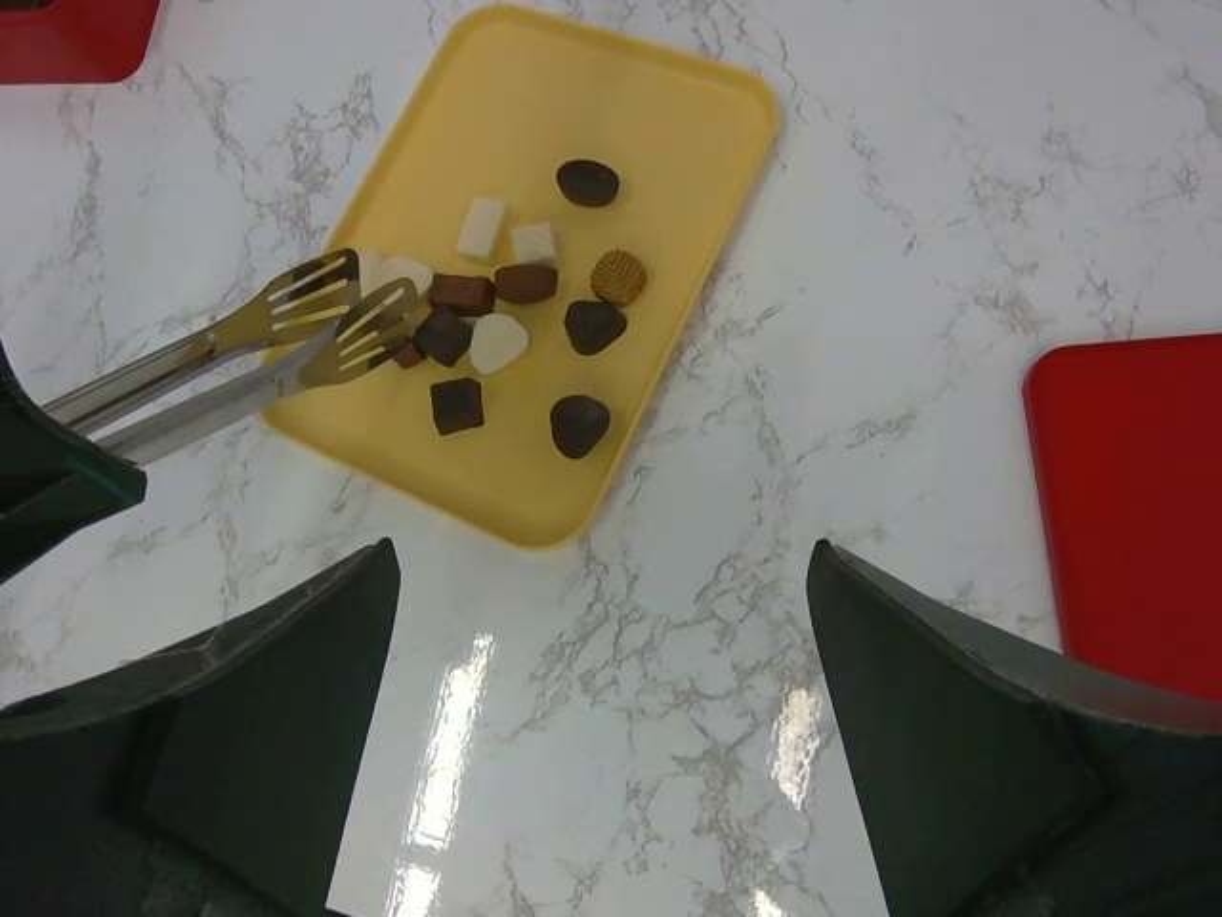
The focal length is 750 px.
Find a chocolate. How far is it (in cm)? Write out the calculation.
Position in the image: (596, 323)
Edge pixels: (569, 335), (619, 311)
Apparent size = sqrt((619 - 569)^2 + (335 - 311)^2) = 55 px
Actual size ≈ 3.0 cm
Distance = focal length * actual size / apparent size = 750 * 3.0 / 55 = 40.9 cm
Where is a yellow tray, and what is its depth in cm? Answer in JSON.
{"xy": [527, 90], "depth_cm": 46.5}
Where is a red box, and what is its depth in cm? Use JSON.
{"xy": [65, 39], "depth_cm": 49.2}
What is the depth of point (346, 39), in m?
0.501
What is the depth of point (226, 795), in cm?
8.4
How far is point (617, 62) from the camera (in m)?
0.461
